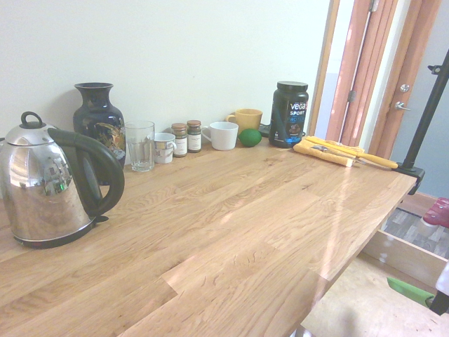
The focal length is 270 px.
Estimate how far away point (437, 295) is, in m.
0.453
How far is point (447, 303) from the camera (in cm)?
44.5
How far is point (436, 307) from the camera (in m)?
0.464
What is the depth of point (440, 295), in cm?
44.9
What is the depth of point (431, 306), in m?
0.469
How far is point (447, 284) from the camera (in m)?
0.369
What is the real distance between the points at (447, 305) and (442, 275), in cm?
12.7
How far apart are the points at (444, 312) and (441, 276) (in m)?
0.142
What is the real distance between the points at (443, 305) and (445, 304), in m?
0.007
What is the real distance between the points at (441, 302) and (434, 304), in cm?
1.5
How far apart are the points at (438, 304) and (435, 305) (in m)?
0.006
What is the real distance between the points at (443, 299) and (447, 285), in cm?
11.5
